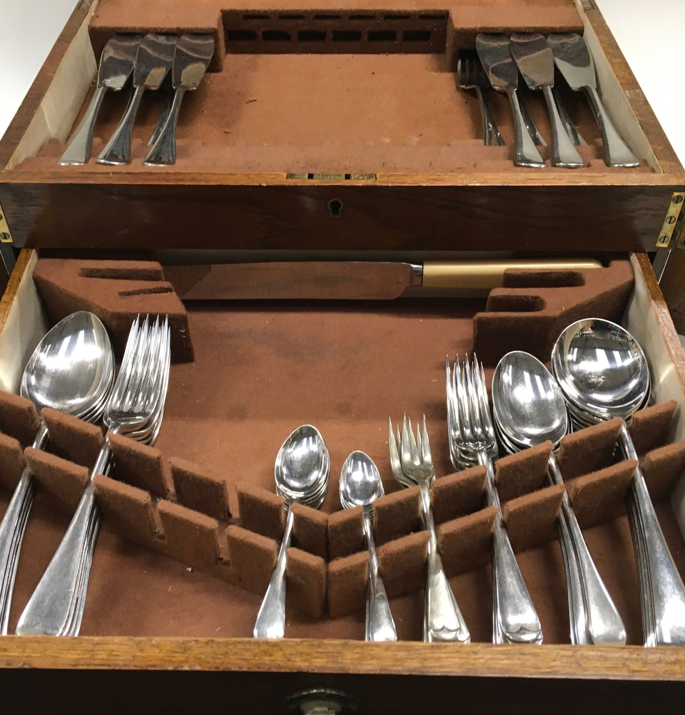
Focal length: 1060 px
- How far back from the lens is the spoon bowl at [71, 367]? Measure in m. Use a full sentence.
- Measured from the camera, the spoon bowl at [71, 367] is 0.626 metres away.
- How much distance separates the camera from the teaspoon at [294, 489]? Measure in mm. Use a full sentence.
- The camera sees the teaspoon at [294, 489] at a depth of 584 millimetres.
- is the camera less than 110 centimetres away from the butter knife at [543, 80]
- yes
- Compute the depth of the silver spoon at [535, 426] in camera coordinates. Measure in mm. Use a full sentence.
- From where the picture was taken, the silver spoon at [535, 426] is about 607 millimetres away.
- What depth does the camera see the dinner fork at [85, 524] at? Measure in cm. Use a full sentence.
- The z-distance from the camera to the dinner fork at [85, 524] is 55.2 centimetres.
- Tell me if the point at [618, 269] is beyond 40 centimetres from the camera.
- yes
